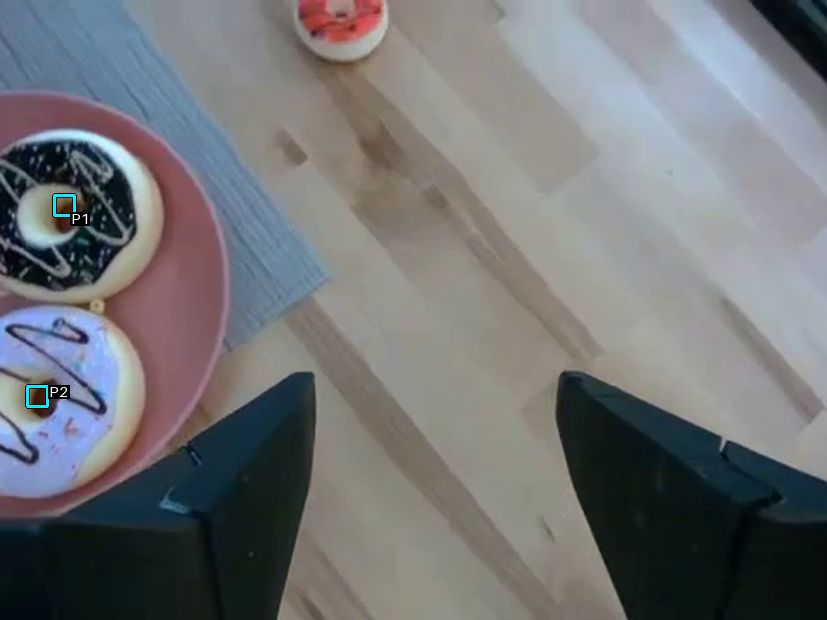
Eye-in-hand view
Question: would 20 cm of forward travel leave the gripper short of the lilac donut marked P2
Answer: no

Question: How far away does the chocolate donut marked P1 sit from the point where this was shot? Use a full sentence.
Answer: The distance between the lens and the chocolate donut marked P1 is 26.1 cm.

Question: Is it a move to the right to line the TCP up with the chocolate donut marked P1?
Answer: no

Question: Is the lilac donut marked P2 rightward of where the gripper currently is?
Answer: no

